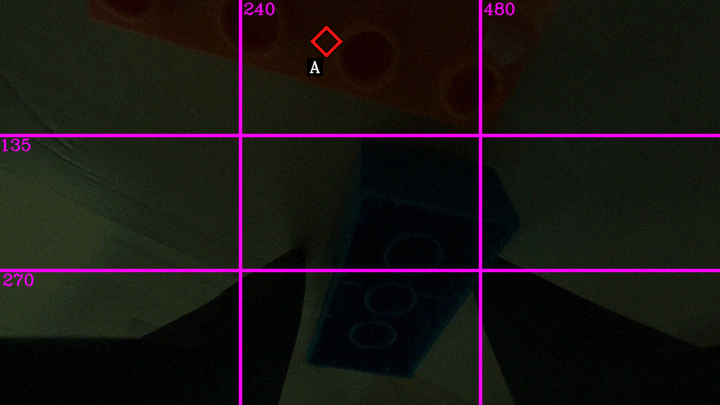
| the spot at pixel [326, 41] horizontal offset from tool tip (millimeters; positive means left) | +15 |
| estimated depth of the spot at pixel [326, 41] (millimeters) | 51 |
